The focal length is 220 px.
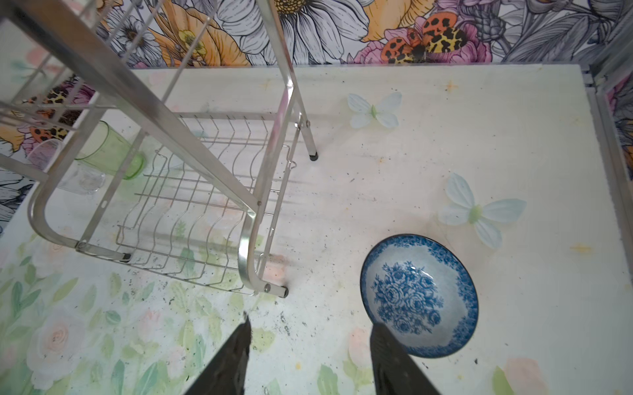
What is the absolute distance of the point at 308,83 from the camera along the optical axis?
1.600ft

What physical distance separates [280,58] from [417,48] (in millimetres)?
353

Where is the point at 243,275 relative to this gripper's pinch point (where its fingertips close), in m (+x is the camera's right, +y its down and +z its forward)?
(-0.065, 0.011, 0.126)

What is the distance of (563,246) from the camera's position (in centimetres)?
29.5

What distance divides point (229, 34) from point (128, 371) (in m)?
0.641

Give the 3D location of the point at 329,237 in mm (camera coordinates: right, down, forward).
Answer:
(31, 42, 356)

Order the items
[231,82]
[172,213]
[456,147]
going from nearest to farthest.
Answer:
[456,147] < [172,213] < [231,82]

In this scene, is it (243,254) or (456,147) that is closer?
(243,254)

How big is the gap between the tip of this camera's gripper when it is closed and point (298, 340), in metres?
0.250

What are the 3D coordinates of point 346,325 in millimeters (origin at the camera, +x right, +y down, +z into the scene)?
(50, 151, 308)

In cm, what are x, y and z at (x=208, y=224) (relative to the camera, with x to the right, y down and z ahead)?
(-18.6, 2.7, 40.5)

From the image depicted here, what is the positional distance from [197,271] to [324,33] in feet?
1.650

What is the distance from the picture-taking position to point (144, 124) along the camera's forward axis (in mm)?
110

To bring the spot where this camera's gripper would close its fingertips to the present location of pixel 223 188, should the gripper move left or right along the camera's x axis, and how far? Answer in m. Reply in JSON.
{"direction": "left", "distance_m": 0.067}

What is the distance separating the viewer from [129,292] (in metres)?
0.387

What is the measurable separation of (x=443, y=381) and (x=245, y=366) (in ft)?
0.972

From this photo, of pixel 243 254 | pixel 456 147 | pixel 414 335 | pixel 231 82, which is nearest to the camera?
pixel 243 254

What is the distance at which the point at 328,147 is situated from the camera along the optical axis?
41.7cm

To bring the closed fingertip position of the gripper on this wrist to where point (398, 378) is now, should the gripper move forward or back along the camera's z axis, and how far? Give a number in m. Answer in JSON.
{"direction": "back", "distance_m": 0.030}

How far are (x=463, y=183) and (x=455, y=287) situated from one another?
0.575 ft

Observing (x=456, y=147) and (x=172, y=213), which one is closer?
(x=456, y=147)

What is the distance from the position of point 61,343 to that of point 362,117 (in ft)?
2.131

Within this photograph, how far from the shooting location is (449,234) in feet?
1.068

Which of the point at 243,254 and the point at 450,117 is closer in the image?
the point at 243,254

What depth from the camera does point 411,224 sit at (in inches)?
13.38

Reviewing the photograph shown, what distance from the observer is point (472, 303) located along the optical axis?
226 millimetres

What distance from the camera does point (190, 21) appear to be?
50.5 cm
